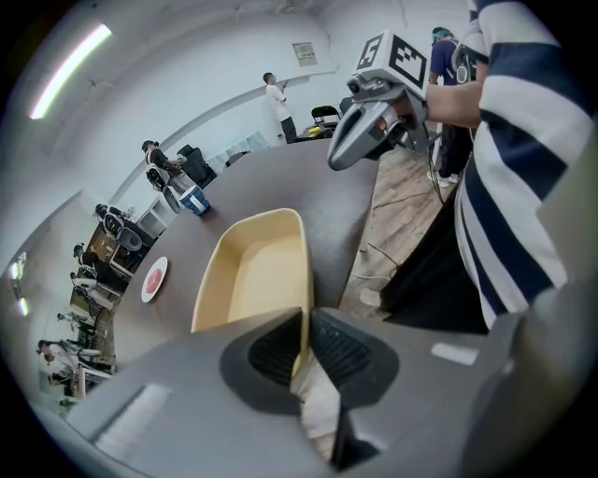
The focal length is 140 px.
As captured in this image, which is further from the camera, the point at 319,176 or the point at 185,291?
the point at 319,176

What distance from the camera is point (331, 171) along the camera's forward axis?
36.2 cm

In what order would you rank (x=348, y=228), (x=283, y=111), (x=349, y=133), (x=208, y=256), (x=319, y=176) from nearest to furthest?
(x=349, y=133)
(x=348, y=228)
(x=208, y=256)
(x=319, y=176)
(x=283, y=111)

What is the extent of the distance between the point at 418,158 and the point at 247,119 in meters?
3.082

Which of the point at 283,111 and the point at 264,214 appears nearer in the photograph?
the point at 264,214

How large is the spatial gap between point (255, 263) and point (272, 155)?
24.08 inches

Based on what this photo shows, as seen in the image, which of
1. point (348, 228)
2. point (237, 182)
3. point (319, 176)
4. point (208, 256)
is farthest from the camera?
point (237, 182)

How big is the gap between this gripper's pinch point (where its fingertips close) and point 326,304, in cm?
7.6

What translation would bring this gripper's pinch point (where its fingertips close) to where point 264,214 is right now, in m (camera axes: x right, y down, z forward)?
(-0.052, -0.082, 0.054)

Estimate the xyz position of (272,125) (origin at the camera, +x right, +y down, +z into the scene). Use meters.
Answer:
(-0.622, -2.367, 2.463)

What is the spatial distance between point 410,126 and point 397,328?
0.218 metres

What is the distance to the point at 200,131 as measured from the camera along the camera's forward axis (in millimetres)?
1884

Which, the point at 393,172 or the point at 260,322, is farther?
the point at 393,172

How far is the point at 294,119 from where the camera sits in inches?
100.17

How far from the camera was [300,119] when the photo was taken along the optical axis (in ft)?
8.446

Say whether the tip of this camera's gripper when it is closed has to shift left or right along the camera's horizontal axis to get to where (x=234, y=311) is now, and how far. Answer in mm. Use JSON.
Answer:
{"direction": "left", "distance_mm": 91}

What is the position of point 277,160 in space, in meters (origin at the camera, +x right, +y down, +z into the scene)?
(-0.105, -0.330, 0.545)

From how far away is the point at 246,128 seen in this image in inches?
89.31

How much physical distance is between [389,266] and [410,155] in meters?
2.001

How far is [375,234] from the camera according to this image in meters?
1.105

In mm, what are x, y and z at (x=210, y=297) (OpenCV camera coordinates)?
(-107, 70, 142)

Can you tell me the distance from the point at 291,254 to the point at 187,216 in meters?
0.606

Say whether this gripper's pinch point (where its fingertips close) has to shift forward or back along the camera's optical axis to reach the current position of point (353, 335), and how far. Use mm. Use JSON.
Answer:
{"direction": "back", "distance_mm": 48}

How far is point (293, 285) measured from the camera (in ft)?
0.486

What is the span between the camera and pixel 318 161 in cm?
42.0

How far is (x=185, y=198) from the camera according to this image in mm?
378

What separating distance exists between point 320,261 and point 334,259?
20mm
